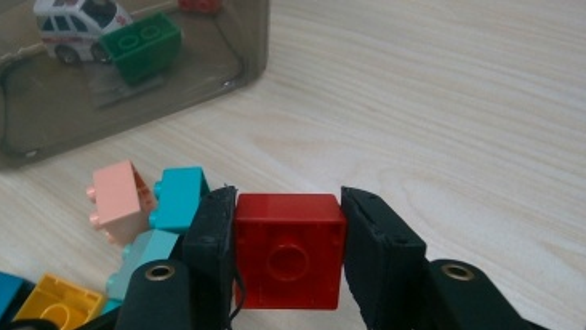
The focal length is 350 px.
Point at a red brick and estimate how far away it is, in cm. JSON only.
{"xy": [288, 250], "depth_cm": 9.4}
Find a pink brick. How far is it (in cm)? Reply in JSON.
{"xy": [117, 196], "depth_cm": 16.2}
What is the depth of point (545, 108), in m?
0.210
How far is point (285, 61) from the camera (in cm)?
24.9
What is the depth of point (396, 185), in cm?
19.0
